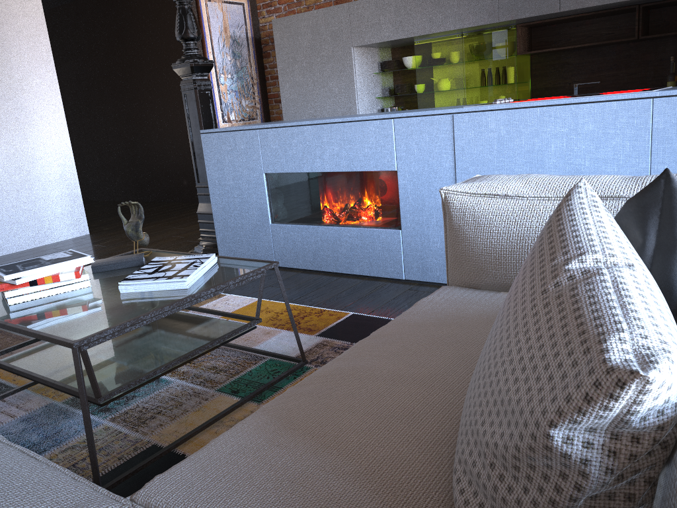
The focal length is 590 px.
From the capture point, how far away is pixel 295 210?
3324 mm

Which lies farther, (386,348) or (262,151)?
(262,151)

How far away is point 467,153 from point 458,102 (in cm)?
292

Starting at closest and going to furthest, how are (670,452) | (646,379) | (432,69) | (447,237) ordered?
(646,379), (670,452), (447,237), (432,69)

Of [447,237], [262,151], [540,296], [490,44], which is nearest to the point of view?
[540,296]

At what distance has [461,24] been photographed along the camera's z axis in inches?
189

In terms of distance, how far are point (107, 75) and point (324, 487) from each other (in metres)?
7.20

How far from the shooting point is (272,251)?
3.49 meters

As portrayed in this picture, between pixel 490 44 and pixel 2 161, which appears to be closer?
pixel 2 161

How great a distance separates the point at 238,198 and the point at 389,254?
1069 mm

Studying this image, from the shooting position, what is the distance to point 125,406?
1943 mm

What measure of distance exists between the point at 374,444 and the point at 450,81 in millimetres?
4911

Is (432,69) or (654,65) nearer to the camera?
(654,65)

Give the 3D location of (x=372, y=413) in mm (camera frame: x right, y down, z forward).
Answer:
(57, 262, 984)

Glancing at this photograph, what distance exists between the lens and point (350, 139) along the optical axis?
297cm

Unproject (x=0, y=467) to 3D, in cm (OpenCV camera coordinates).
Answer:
(-56, 35, 97)

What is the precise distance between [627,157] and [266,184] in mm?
1908

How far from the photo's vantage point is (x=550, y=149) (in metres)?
2.41

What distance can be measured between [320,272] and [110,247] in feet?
7.11

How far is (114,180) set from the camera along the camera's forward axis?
7.46 m

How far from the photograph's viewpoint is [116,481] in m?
1.49

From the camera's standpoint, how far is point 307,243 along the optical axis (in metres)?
3.31

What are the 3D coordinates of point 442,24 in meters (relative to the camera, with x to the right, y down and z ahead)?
(0.87, -1.94, 4.89)
